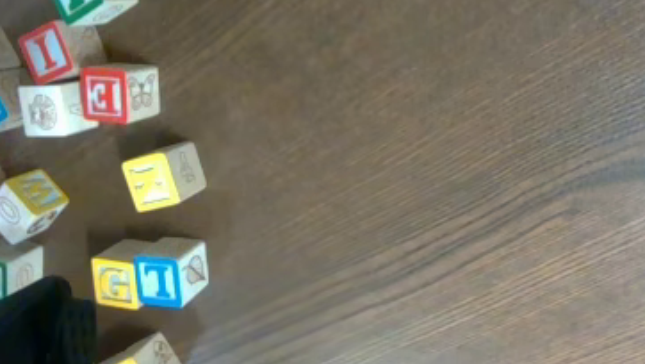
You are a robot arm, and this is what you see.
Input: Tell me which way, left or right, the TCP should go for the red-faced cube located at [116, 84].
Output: Left.
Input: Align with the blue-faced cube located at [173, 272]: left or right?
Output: Left.
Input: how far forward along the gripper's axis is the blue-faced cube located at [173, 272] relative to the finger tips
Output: 19.0 centimeters.
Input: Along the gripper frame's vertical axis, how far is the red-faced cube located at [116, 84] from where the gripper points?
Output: 5.3 centimeters down.
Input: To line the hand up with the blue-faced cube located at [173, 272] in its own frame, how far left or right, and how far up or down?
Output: 11.1 centimeters left / 15.6 centimeters down.
